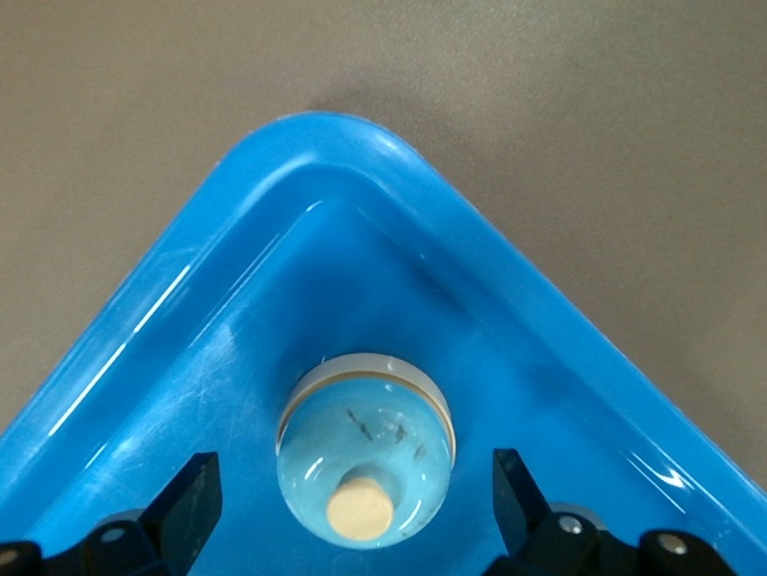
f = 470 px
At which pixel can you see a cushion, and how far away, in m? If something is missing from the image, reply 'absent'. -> absent
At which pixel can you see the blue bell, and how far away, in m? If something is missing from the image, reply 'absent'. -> <367, 450>, 0.139 m
